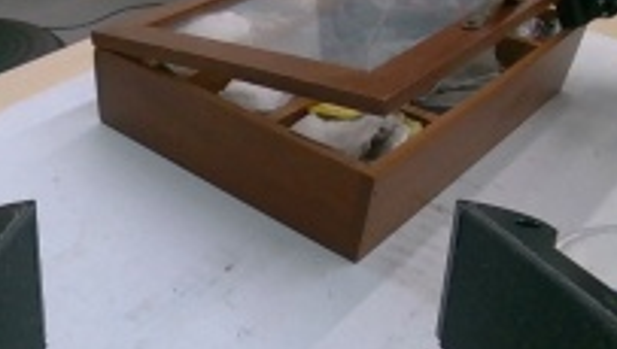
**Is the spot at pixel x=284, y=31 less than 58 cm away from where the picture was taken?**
Yes.

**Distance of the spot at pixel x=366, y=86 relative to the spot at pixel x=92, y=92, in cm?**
21.5 cm.

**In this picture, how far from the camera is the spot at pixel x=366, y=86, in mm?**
312 mm.

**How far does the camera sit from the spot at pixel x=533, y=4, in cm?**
39.9 cm.

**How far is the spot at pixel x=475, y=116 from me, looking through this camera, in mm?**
372 mm.

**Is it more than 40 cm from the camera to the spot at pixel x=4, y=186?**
No.

